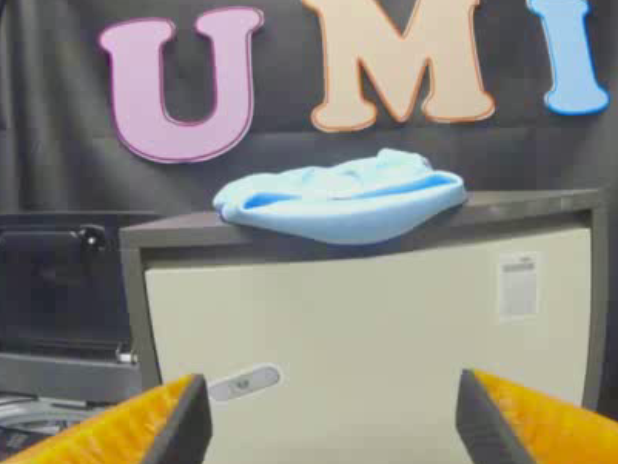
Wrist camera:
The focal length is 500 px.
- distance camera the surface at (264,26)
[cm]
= 80.1
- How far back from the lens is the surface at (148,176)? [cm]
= 86.2
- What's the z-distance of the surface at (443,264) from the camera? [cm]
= 30.1
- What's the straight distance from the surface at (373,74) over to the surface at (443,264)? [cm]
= 60.3
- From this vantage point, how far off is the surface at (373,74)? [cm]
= 80.7
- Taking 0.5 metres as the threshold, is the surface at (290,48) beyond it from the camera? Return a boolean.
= true
